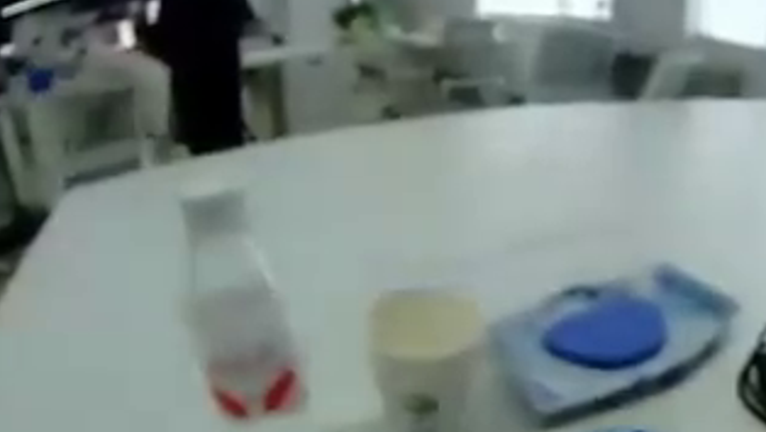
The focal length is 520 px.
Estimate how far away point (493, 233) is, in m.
0.565
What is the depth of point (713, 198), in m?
0.674
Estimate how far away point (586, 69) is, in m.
2.461
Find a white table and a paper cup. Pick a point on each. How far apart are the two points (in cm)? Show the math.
White table: at (467, 211), depth ≈ 62.0 cm
Paper cup: at (430, 369), depth ≈ 26.1 cm
Gap in the image plane ≈ 13.0 cm
Depth gap = 62.0 − 26.1 = 35.9 cm
Total distance = √(gap in the image plane² + depth gap²) = √(13.0² + 35.9²) = 38.2 cm
